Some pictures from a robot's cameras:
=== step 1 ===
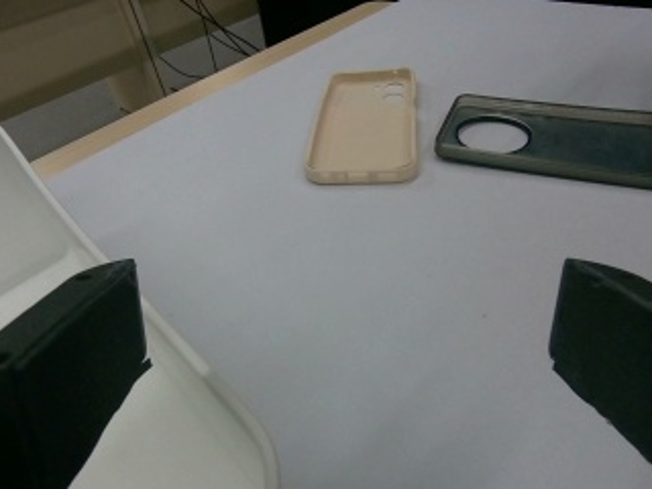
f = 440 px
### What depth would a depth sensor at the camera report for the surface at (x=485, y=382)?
20.1 centimeters

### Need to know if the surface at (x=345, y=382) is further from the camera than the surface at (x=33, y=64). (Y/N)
N

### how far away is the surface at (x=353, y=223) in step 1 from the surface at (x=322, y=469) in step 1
15.5 centimeters

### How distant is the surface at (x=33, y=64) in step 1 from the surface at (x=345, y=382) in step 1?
163.5 centimeters

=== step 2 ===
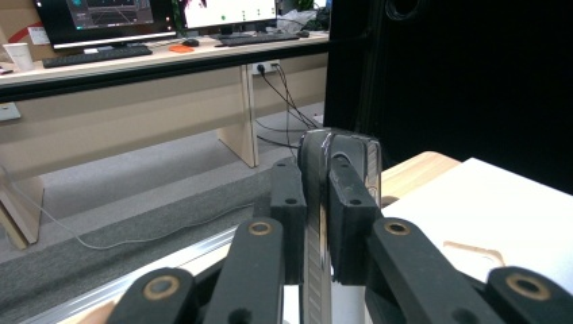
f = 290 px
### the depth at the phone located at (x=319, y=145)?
10.2 centimeters

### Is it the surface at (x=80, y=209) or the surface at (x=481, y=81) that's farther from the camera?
The surface at (x=80, y=209)

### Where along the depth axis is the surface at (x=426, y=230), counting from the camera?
45.7 centimeters

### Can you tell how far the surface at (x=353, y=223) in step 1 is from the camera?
29.2 centimeters

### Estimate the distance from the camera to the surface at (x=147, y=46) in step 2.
156.2 centimeters

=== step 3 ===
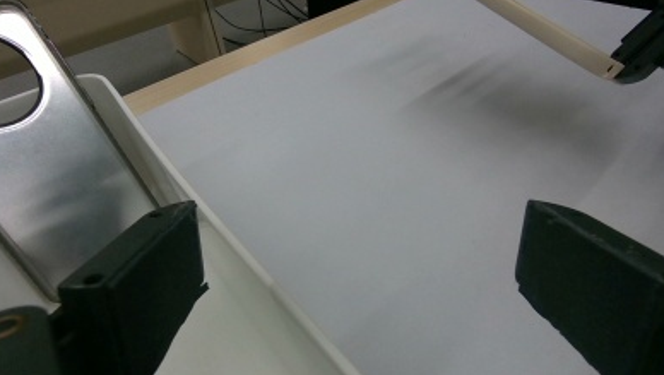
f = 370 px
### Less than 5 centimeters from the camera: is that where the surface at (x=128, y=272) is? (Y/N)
N

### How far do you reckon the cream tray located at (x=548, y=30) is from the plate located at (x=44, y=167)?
32.4 centimeters

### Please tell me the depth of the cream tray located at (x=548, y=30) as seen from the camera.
24.2 centimeters

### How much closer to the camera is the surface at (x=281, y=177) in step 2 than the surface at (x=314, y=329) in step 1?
13.8 centimeters

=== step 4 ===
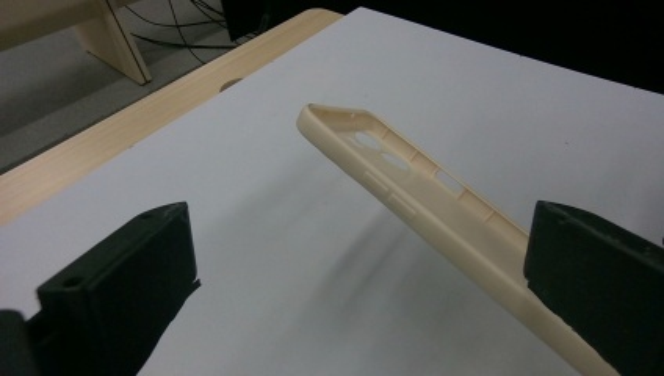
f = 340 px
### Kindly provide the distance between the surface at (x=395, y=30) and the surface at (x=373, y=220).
32.1 centimeters

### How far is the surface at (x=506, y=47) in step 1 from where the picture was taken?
45.3 centimeters

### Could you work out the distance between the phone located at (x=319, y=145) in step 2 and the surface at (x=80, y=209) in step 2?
192.2 centimeters

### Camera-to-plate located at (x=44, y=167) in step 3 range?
21.6 centimeters

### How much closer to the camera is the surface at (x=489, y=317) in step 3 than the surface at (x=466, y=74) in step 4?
20.2 centimeters

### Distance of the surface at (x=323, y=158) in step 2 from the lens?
9.9 centimeters

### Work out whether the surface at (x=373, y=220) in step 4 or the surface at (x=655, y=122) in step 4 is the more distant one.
The surface at (x=655, y=122) in step 4

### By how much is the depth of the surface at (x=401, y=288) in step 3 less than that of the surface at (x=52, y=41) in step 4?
166.4 centimeters

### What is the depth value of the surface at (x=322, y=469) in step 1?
18.1 centimeters

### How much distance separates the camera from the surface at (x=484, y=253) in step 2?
41.3 centimeters

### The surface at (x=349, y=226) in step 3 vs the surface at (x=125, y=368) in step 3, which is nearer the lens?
The surface at (x=125, y=368) in step 3

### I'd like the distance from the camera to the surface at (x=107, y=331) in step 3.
6.1 centimeters

